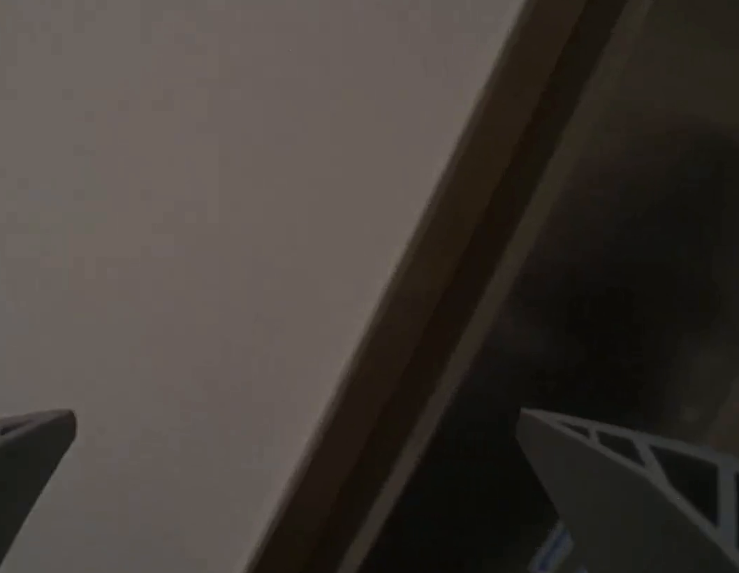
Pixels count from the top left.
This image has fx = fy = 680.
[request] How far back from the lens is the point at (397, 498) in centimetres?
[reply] Approximately 27.4 cm
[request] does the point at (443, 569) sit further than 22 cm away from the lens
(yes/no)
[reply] Yes
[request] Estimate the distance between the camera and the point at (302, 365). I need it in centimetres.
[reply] Approximately 30.3 cm
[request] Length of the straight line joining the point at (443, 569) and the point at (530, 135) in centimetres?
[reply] Approximately 18.5 cm
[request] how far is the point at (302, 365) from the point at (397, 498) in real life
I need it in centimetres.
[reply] Approximately 6.9 cm
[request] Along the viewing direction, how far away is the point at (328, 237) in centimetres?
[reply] Approximately 28.9 cm
